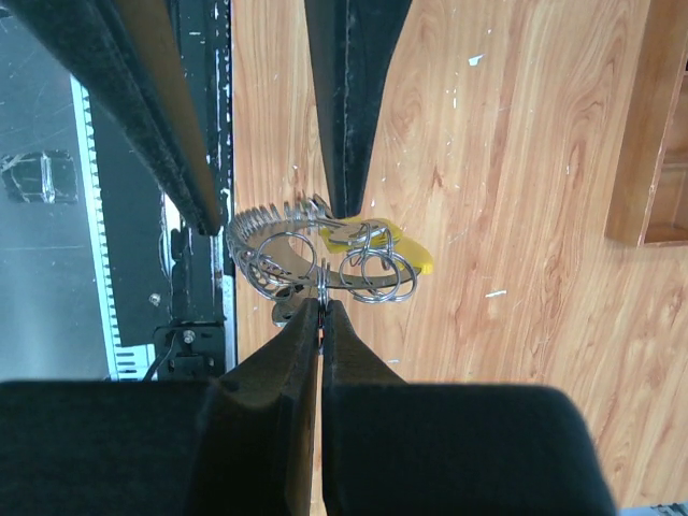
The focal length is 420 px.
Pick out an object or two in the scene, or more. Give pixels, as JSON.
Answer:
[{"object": "fanned silvery metal keys", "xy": [256, 239]}]

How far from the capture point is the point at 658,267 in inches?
20.22

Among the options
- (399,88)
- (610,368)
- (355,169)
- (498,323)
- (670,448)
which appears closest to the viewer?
(355,169)

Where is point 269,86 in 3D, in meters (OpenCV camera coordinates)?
(-0.064, -0.152, 0.375)

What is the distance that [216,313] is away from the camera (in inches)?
17.22

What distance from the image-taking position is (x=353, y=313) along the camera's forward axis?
0.462m

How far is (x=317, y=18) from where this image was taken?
3.32 inches

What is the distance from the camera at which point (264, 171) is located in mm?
398

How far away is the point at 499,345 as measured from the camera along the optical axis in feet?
1.677

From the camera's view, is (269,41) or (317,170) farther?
(317,170)

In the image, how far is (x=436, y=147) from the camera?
419 millimetres

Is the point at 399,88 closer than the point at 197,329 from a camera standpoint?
Yes

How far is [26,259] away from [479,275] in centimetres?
46.1

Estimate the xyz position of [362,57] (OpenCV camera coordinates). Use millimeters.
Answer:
(4, -34, 72)

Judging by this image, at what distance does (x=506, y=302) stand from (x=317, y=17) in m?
0.467

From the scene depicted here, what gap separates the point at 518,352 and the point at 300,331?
18.95 inches

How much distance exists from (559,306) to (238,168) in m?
0.408

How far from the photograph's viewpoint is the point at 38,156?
36.0 cm
